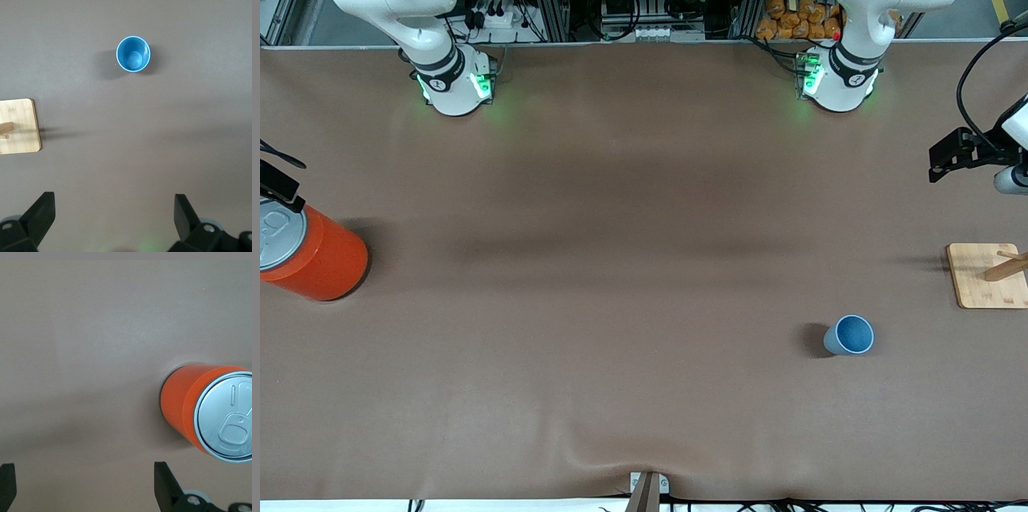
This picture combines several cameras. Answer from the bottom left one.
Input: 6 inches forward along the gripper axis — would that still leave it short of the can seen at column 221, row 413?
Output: Yes.
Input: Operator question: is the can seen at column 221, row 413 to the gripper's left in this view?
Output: No.
